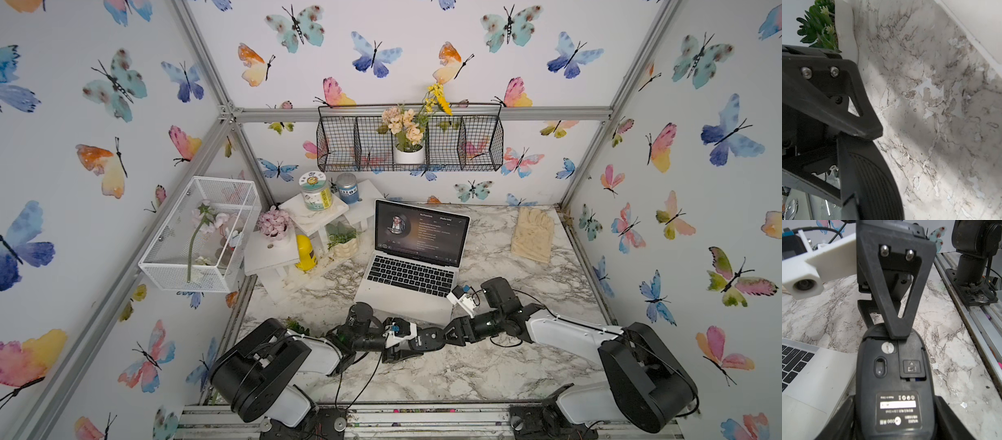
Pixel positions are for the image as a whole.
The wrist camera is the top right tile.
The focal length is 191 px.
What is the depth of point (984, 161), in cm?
14.4
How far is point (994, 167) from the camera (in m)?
0.138
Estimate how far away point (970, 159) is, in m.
0.154
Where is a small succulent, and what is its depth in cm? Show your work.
Position in the image: (819, 22)
Edges: (798, 21), (834, 17)
Span in the image = √((834 - 798)² + (21 - 17)²) = 36 px
True span ≈ 6.3 cm
Depth = focal length · true span / span in the image = 191 · 6.3 / 36 = 33.4 cm
